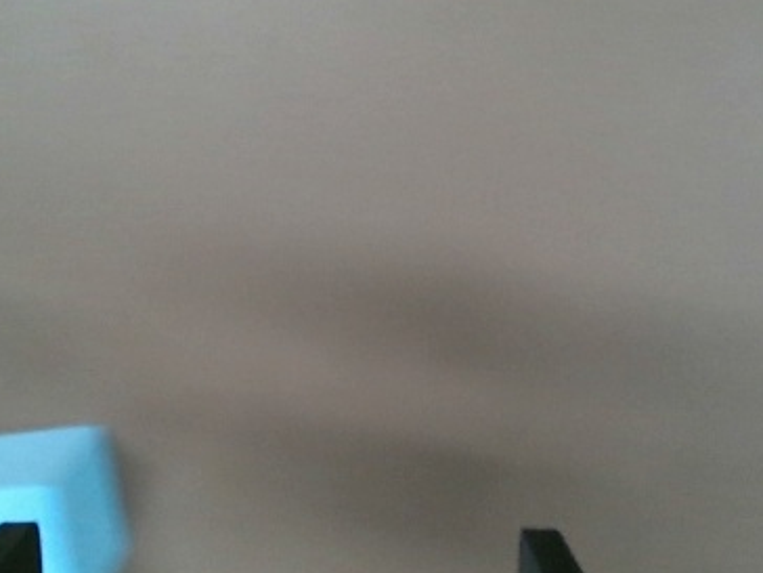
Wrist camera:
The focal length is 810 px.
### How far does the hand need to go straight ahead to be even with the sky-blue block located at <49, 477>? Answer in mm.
137

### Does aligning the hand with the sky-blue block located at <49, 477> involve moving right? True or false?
false

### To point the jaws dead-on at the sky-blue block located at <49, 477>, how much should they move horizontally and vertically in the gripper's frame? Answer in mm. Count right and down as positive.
[-98, 42]

